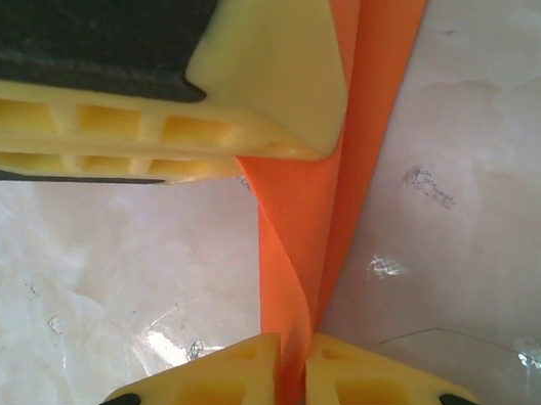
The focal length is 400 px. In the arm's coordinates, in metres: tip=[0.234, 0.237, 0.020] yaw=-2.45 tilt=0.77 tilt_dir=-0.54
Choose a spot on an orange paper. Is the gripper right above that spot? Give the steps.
Orange paper: at (296, 299)
Where the gripper would land: (306, 347)
Error right in the image ≈ 0.002 m
Error up in the image ≈ 0.012 m
Image right, in the arm's axes = (cos(yaw), sin(yaw)) = (cos(-2.45), sin(-2.45)) = (-0.770, -0.638)
Image up, in the arm's axes = (-sin(yaw), cos(yaw)) = (0.638, -0.770)
Move = error right × image right + error up × image up = 0.002 × (-0.770, -0.638) + 0.012 × (0.638, -0.770) = (0.006, -0.011) m
Target = tip + move = (0.234, 0.237) + (0.006, -0.011) = (0.240, 0.226) m
Length of the move = √(0.006² + (-0.011)²) = 0.013 m
Lined up (within 0.02 m)? 0.013 < 0.02, so yes
